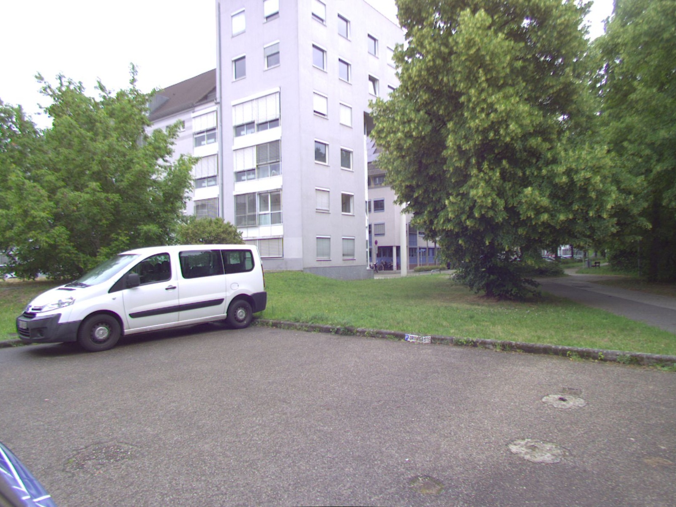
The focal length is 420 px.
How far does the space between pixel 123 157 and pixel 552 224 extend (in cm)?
1509

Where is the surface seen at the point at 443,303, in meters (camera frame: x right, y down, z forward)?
(3.29, 1.50, 13.05)

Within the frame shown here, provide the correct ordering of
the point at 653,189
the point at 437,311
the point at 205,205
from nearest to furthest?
the point at 437,311, the point at 653,189, the point at 205,205

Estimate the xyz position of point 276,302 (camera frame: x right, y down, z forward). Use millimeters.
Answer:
(-2035, 1565, 13982)

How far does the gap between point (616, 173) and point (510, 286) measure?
13.8 feet

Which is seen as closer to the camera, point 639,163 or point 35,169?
point 639,163

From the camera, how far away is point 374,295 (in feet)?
54.0

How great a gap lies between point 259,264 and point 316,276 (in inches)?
658

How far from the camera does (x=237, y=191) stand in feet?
96.4

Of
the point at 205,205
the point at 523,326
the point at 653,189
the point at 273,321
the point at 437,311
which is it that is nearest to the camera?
the point at 523,326

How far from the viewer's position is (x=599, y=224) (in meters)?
11.2

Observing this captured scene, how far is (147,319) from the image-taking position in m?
8.13

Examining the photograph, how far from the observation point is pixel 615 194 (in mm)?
11357

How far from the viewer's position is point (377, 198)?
54275 millimetres

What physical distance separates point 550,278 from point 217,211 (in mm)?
24574

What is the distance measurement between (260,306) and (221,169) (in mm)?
22027

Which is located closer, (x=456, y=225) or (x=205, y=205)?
(x=456, y=225)

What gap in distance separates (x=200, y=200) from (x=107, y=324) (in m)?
24.9

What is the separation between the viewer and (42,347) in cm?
814

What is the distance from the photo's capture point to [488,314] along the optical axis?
32.9 feet

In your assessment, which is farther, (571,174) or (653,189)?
(653,189)

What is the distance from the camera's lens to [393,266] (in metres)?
53.0

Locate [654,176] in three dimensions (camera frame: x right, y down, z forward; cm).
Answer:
(916, -215, 1210)
